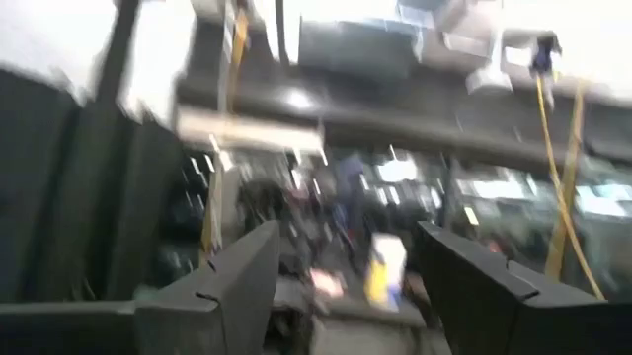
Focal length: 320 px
1. Depth-wise, which is further back, the point at (445, 157) or the point at (101, 106)?
The point at (445, 157)
2. Could you estimate how far the point at (25, 262) is from the camera?
Approximately 174 cm
3. Not the pixel distance, the real one: how far is the point at (258, 140) from the point at (25, 262)?
Approximately 222 cm
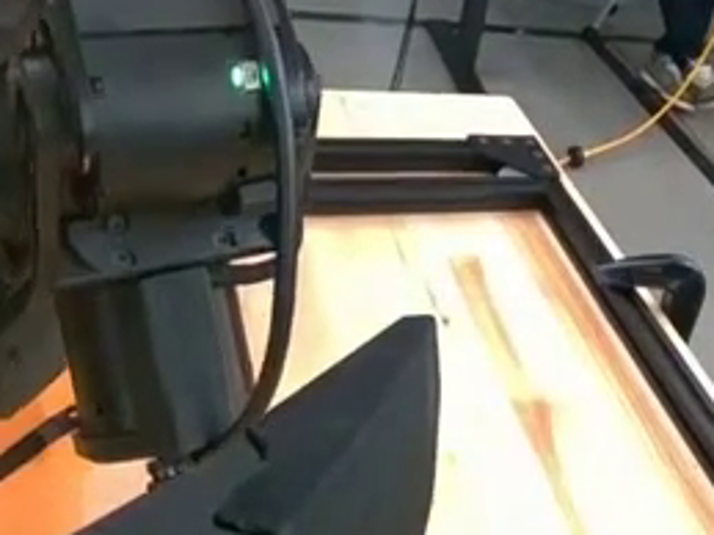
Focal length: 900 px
4. Depth-wise, which is further back, the point at (194, 114) or the point at (522, 423)?
The point at (522, 423)
5. Could you estimate how far the point at (216, 359) is from the camera?
Approximately 29 cm
6. Not the pixel distance, the real one: how far is the point at (310, 23) from the point at (75, 84)?
Approximately 273 cm
